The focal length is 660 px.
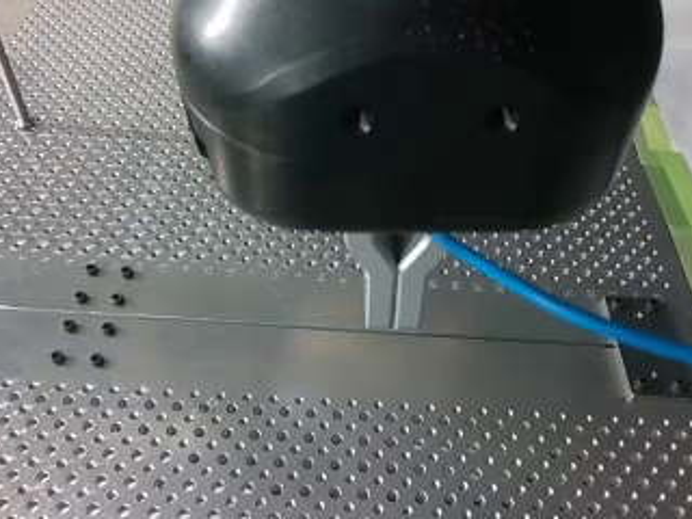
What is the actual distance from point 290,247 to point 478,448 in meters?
0.244

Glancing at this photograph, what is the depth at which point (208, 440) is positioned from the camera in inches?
18.51

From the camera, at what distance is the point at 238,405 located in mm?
490

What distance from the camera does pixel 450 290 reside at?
1.897ft

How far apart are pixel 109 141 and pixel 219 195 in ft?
0.468

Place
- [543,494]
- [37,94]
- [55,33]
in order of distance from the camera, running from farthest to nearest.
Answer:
[55,33]
[37,94]
[543,494]

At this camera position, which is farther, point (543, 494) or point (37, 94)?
point (37, 94)

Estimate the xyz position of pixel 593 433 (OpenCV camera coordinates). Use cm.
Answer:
(18.6, 13.1, 49.1)

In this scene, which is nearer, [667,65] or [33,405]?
[33,405]

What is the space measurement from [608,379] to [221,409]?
0.306 metres

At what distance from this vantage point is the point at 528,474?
0.467 m

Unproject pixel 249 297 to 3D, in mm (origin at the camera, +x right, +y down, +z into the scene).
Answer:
(-82, 32, 560)

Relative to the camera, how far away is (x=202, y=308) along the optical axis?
0.549m

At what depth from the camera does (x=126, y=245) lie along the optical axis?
1.939ft

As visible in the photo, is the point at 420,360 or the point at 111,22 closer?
the point at 420,360

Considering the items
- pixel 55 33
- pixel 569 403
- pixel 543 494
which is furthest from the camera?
pixel 55 33

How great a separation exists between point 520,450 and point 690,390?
0.156 m

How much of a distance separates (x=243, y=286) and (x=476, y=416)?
0.733ft

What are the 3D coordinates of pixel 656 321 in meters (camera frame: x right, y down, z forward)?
(0.266, 0.053, 0.565)

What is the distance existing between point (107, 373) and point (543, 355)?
1.139ft

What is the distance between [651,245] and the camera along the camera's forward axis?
629mm

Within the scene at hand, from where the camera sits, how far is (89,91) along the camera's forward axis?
2.434 ft

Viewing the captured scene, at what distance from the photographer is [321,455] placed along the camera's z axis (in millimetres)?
469
